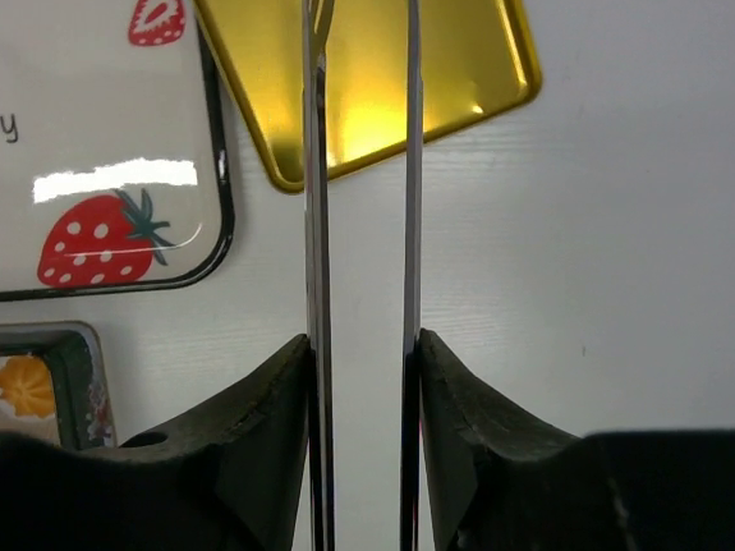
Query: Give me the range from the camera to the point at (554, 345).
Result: Approx. 34.8 cm.
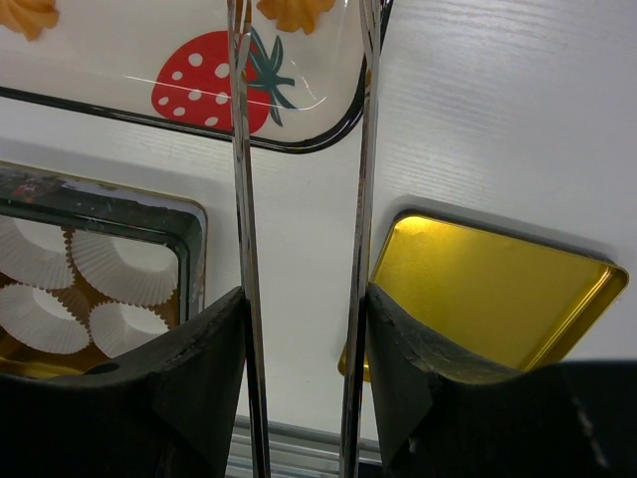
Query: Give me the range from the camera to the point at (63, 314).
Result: Approx. 33.5 cm.
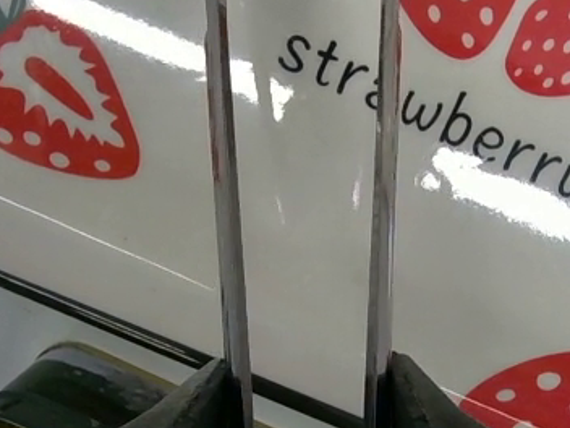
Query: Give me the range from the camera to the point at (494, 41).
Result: Approx. 20.0 cm.
